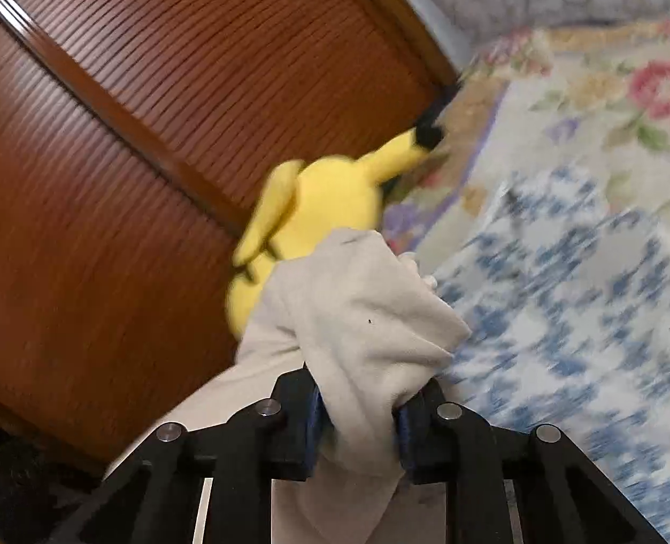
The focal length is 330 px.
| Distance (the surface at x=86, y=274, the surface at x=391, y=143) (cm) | 63.6 |
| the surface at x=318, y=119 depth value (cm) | 69.6 |
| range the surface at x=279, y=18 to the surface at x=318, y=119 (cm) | 27.4 |
